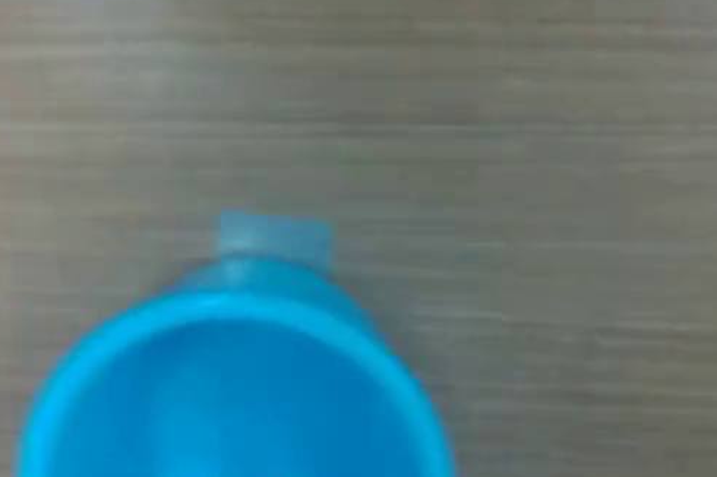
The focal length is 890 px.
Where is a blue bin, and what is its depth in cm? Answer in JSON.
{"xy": [234, 454], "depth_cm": 27.6}
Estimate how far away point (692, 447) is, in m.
0.280
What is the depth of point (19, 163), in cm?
25.8
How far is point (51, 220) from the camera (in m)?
0.263
